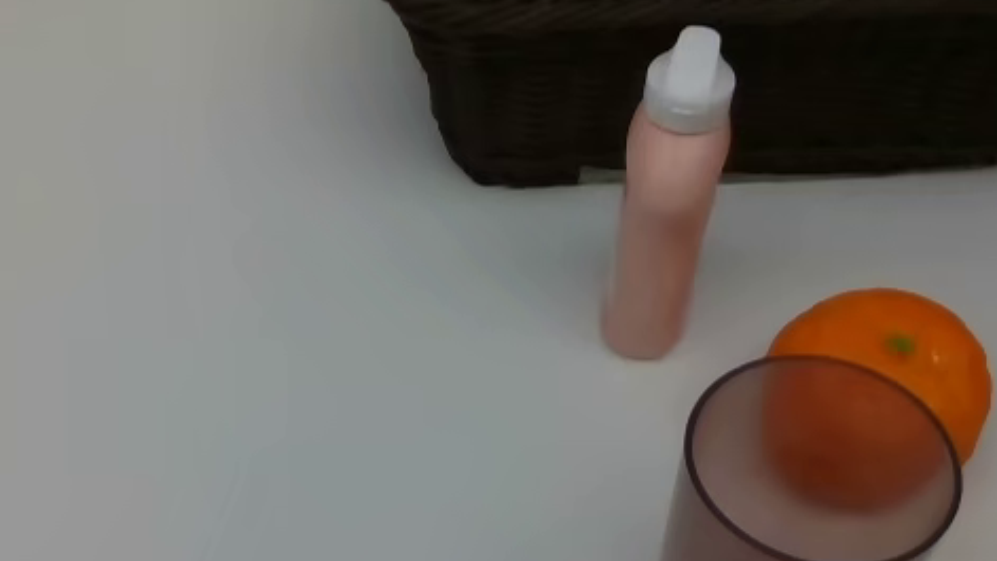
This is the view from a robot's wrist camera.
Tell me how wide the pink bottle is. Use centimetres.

roughly 2.9 cm

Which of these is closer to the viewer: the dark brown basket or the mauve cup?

the mauve cup

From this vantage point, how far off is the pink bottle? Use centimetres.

roughly 41.2 cm

